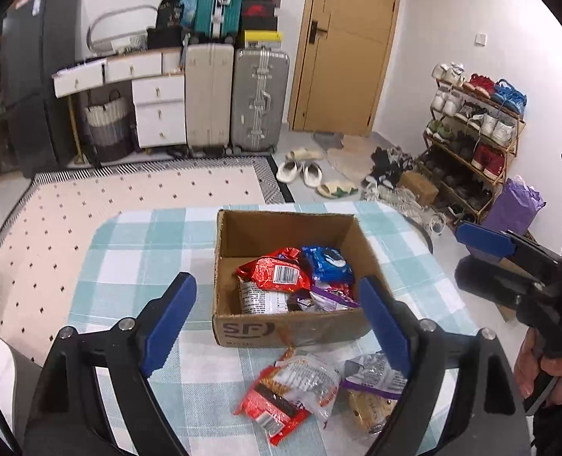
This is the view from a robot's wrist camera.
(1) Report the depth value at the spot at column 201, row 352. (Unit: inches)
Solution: Depth: 10.5 in.
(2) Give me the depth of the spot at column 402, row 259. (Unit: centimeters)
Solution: Depth: 43.8 cm.
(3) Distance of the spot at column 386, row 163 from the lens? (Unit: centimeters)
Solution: Depth: 173.8 cm.
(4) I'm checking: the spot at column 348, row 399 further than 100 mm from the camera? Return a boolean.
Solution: true
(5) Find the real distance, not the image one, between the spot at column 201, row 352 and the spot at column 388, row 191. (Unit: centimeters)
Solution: Somewhere around 146.4 cm.
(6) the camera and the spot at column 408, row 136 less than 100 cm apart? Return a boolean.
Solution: false
